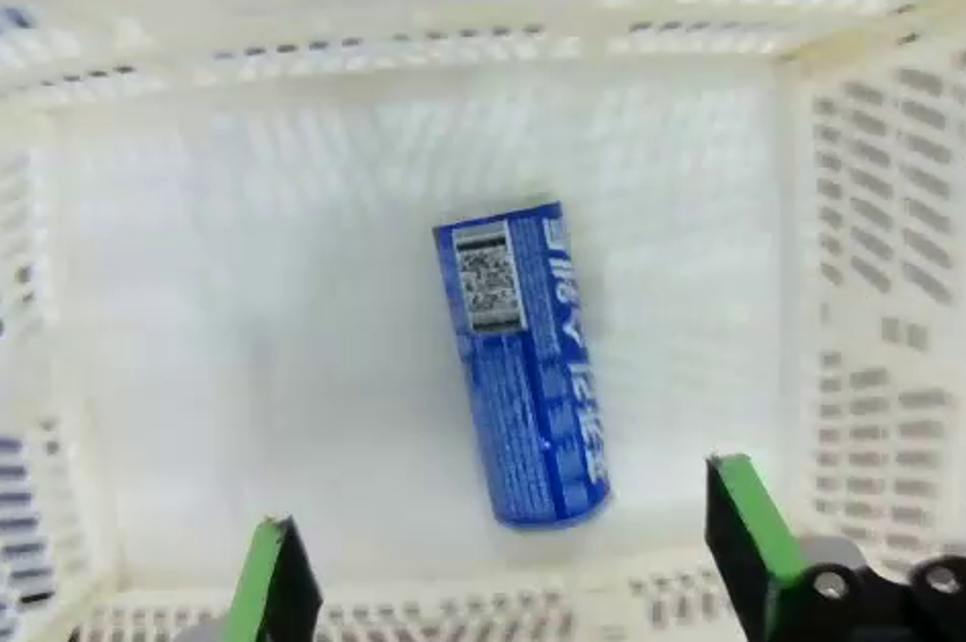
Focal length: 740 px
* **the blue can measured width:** 2 inches.
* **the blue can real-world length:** 5 inches.
